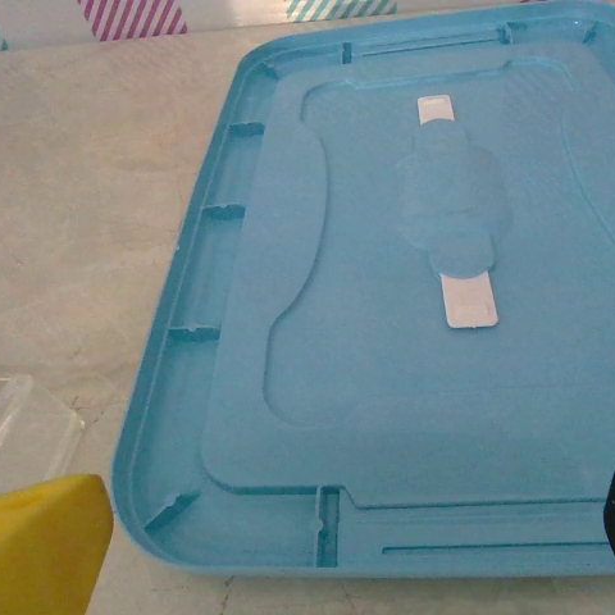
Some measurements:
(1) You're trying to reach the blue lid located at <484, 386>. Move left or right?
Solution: right
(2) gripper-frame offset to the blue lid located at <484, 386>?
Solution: 44 mm to the right, 28 mm down, 76 mm forward
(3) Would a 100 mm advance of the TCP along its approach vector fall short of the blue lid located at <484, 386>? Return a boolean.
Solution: false
